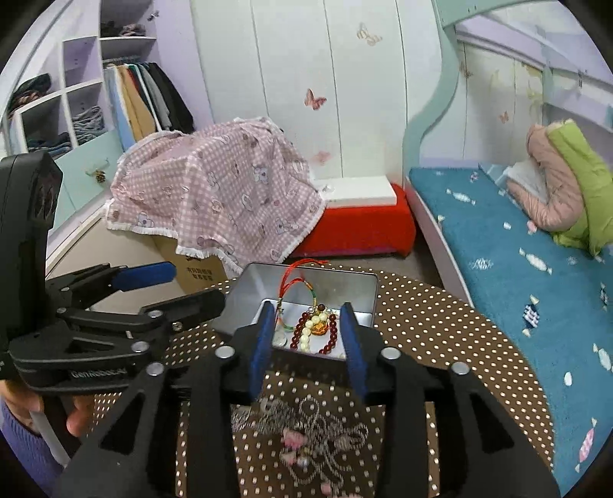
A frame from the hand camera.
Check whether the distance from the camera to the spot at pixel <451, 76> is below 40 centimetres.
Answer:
no
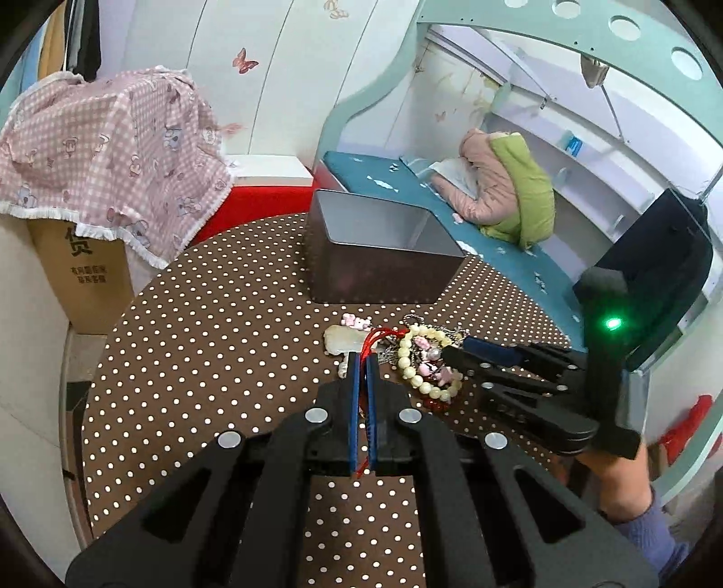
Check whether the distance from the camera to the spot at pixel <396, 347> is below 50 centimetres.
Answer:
yes
